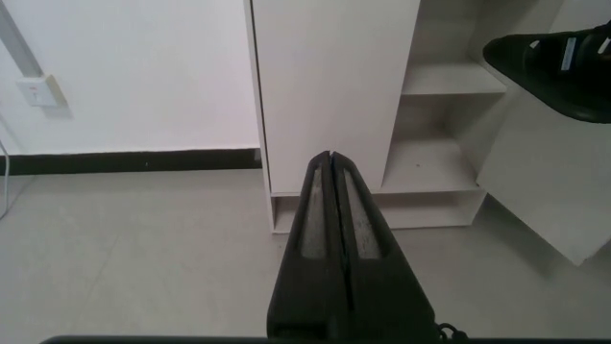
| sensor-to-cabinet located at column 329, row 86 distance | 418 millimetres |
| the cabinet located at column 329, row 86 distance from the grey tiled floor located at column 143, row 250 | 454 millimetres |
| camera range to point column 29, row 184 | 692 millimetres |
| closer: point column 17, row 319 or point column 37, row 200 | point column 17, row 319 |
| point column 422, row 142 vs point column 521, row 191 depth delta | 168 millimetres |
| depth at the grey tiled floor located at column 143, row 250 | 579 millimetres |
